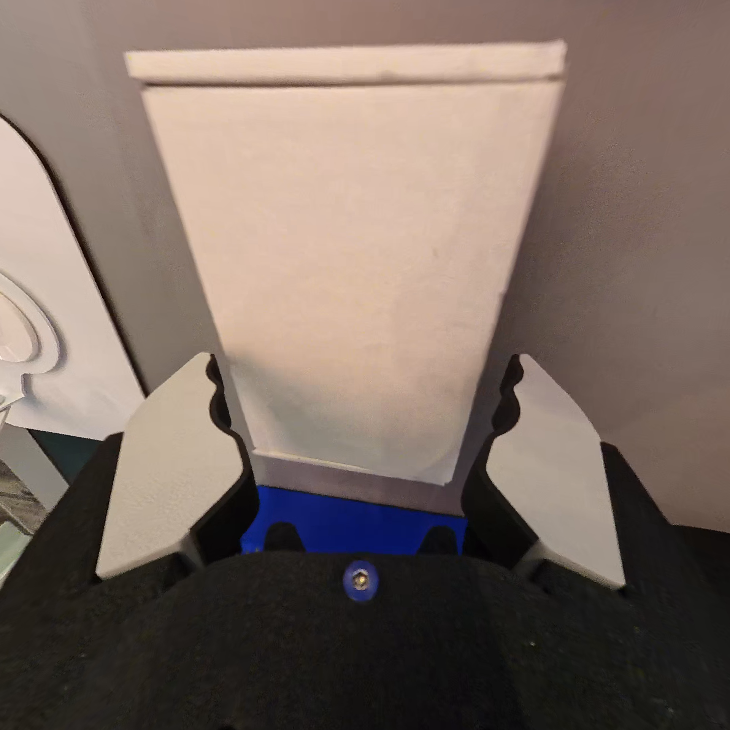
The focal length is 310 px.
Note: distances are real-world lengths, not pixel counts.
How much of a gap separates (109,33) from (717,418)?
0.344 meters

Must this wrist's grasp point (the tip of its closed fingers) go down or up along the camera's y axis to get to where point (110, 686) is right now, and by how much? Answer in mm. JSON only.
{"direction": "down", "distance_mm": 49}

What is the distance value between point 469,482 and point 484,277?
0.197 feet

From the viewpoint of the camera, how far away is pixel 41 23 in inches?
4.74

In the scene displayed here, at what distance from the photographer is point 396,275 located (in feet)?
0.322

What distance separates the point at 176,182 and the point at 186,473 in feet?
0.280

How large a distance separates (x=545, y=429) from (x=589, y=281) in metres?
0.100

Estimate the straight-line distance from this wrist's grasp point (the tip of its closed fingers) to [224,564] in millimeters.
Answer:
104

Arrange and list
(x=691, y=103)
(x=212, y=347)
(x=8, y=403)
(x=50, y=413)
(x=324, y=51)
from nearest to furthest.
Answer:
(x=324, y=51) < (x=691, y=103) < (x=212, y=347) < (x=8, y=403) < (x=50, y=413)

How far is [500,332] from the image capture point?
16.5 cm

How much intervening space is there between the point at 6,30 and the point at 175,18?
0.243 ft

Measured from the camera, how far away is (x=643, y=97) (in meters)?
0.109

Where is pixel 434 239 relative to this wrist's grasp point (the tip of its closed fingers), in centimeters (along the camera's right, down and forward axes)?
(2.2, -2.9, -5.4)

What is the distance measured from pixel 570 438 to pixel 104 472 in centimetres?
11.5

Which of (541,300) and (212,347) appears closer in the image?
(541,300)

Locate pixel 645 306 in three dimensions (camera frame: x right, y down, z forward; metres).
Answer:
(0.134, -0.028, 0.147)

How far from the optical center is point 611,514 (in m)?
0.064

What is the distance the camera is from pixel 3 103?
0.138 m

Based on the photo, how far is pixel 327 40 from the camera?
4.41 inches

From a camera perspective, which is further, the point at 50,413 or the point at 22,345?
the point at 50,413

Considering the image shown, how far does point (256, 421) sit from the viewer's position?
0.488 feet

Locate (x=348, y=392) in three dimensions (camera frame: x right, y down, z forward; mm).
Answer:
(-7, 12, 129)

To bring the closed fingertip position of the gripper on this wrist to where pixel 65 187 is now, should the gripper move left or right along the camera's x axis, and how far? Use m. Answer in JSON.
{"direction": "left", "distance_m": 0.150}

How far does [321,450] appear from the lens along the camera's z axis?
15.4cm

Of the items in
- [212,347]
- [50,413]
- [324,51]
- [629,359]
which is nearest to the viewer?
[324,51]

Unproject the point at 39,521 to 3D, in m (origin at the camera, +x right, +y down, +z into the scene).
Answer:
(-2.415, 1.161, 2.274)

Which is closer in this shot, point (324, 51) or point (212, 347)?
point (324, 51)
